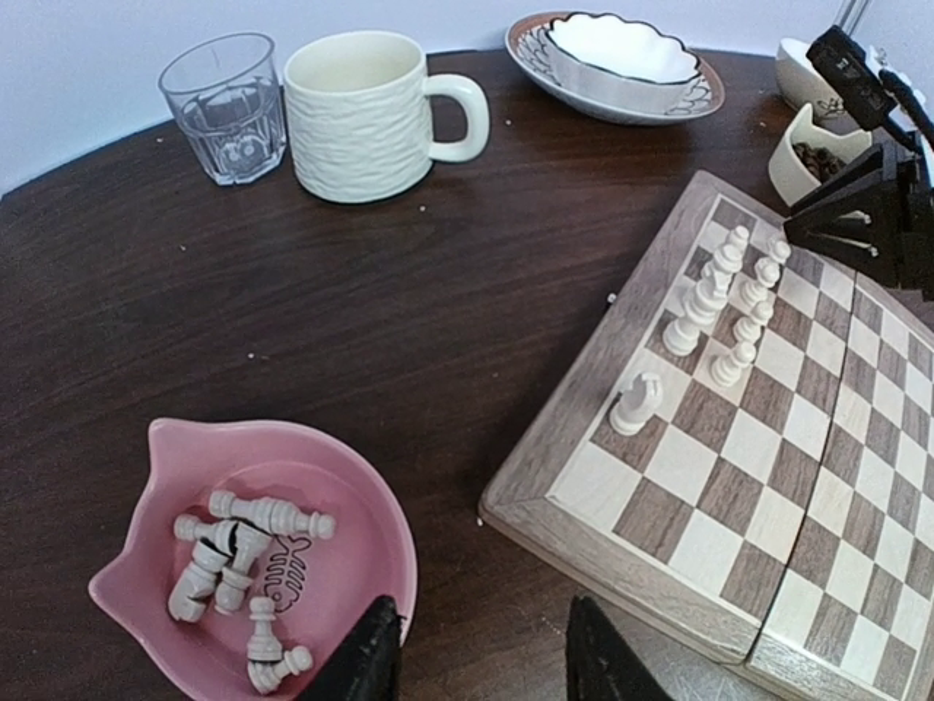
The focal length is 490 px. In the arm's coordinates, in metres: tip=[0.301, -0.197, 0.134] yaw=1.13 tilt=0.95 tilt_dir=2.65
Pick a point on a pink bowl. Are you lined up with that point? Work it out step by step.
Pink bowl: at (323, 584)
Where the gripper would land, going straight down: (465, 621)
Offset right in the image ≈ -0.063 m
Offset up in the image ≈ 0.012 m
Image right, in the arm's axes = (cos(yaw), sin(yaw)) = (cos(1.13), sin(1.13)) = (0.427, 0.904)
Image up, in the arm's axes = (-sin(yaw), cos(yaw)) = (-0.904, 0.427)
Move = offset right × image right + offset up × image up = -0.063 × (0.427, 0.904) + 0.012 × (-0.904, 0.427) = (-0.038, -0.052) m
Target = tip + move = (0.301, -0.197) + (-0.038, -0.052) = (0.263, -0.249) m
Length of the move = √((-0.038)² + (-0.052)²) = 0.064 m
Lined up (within 0.02 m)? 0.064 ≥ 0.02, so no
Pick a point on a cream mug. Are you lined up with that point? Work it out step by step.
Cream mug: at (345, 132)
Where the gripper would land, going straight down: (465, 621)
Offset right in the image ≈ -0.078 m
Offset up in the image ≈ 0.246 m
Image right, in the arm's axes = (cos(yaw), sin(yaw)) = (cos(1.13), sin(1.13)) = (0.427, 0.904)
Image up, in the arm's axes = (-sin(yaw), cos(yaw)) = (-0.904, 0.427)
Move = offset right × image right + offset up × image up = -0.078 × (0.427, 0.904) + 0.246 × (-0.904, 0.427) = (-0.256, 0.035) m
Target = tip + move = (0.301, -0.197) + (-0.256, 0.035) = (0.045, -0.162) m
Length of the move = √((-0.256)² + 0.035²) = 0.258 m
Lined up (within 0.02 m)? 0.258 ≥ 0.02, so no
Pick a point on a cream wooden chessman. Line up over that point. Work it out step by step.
Cream wooden chessman: at (270, 514)
Where the gripper would land, going straight down: (465, 621)
Offset right in the image ≈ -0.086 m
Offset up in the image ≈ 0.039 m
Image right, in the arm's axes = (cos(yaw), sin(yaw)) = (cos(1.13), sin(1.13)) = (0.427, 0.904)
Image up, in the arm's axes = (-sin(yaw), cos(yaw)) = (-0.904, 0.427)
Move = offset right × image right + offset up × image up = -0.086 × (0.427, 0.904) + 0.039 × (-0.904, 0.427) = (-0.072, -0.061) m
Target = tip + move = (0.301, -0.197) + (-0.072, -0.061) = (0.229, -0.258) m
Length of the move = √((-0.072)² + (-0.061)²) = 0.094 m
Already lined up (within 0.02 m)? 0.094 ≥ 0.02, so no
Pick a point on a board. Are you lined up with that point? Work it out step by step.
Board: at (750, 503)
Where the gripper would land, going straight down: (465, 621)
Offset right in the image ≈ 0.134 m
Offset up in the image ≈ 0.046 m
Image right, in the arm's axes = (cos(yaw), sin(yaw)) = (cos(1.13), sin(1.13)) = (0.427, 0.904)
Image up, in the arm's axes = (-sin(yaw), cos(yaw)) = (-0.904, 0.427)
Move = offset right × image right + offset up × image up = 0.134 × (0.427, 0.904) + 0.046 × (-0.904, 0.427) = (0.016, 0.141) m
Target = tip + move = (0.301, -0.197) + (0.016, 0.141) = (0.317, -0.056) m
Length of the move = √(0.016² + 0.141²) = 0.142 m
Lined up (within 0.02 m)? 0.142 ≥ 0.02, so no
